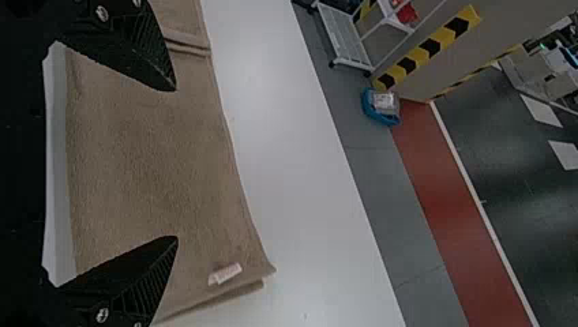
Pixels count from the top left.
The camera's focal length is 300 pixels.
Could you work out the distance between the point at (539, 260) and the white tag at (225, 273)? 359.4cm
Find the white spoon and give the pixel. I'd need a view that shows the white spoon, and this one doesn't.
